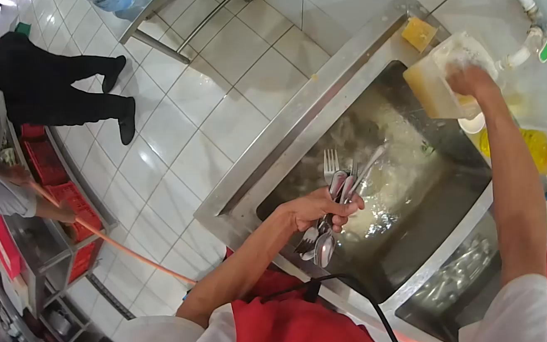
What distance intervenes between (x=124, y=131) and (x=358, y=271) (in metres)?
1.447

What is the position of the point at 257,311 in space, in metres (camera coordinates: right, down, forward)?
(-0.028, 0.183, 0.299)

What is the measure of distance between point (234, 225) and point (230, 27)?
1.149m

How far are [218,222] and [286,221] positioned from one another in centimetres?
17.2

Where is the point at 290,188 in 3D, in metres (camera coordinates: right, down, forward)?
(0.048, 0.049, 0.740)

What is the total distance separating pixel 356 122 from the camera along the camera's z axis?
0.699 m

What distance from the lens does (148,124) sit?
136.5cm

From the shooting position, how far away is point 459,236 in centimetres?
51.1

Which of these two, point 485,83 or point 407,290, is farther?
point 407,290

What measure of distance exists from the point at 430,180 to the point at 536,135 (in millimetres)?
412

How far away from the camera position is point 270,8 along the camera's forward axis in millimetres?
1197

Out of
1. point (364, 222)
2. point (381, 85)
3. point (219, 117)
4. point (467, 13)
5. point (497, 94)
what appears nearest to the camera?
point (497, 94)

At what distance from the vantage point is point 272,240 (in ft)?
1.396

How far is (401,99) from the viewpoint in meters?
0.621

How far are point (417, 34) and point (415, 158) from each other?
40.3 cm

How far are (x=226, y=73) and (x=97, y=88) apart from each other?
0.888m

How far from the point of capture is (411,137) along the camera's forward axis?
2.198 ft

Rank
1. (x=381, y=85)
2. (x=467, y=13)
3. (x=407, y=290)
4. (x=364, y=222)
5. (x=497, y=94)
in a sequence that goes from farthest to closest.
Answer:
(x=364, y=222) → (x=381, y=85) → (x=407, y=290) → (x=467, y=13) → (x=497, y=94)

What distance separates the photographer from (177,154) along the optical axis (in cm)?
137.6

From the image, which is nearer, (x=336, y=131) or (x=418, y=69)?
(x=418, y=69)

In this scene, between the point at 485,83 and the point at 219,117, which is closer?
the point at 485,83

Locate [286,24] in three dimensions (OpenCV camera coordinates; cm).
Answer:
(4.2, -78.8, 122.2)

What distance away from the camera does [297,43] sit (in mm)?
1239
